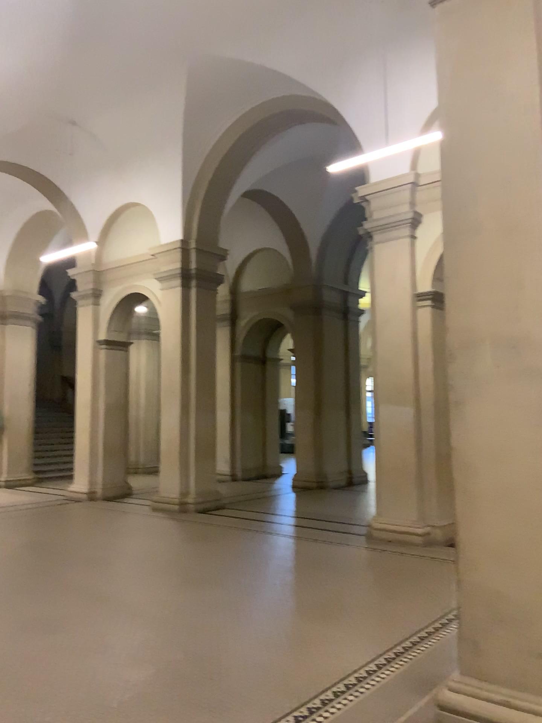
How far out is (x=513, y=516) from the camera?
9.66 ft

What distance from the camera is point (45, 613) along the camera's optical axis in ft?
15.7

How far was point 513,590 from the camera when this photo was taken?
115 inches

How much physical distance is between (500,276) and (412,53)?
143 centimetres

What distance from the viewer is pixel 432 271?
333cm

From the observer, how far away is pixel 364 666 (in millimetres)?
3795

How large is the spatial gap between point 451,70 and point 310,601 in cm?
404

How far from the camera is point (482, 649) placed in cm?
301

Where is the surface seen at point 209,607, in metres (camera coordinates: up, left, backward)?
(-2.06, 0.49, -4.88)

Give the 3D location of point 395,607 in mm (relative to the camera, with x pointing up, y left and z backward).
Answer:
(-2038, -1008, -4832)

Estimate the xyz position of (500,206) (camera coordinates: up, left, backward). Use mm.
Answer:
(760, -1186, -3100)

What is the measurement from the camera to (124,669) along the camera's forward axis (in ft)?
12.5

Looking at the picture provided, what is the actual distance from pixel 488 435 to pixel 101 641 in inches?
120

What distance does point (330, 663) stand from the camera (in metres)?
3.85

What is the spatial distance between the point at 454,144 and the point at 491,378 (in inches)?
50.9

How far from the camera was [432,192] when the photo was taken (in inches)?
132

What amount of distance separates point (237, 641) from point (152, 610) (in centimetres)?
92
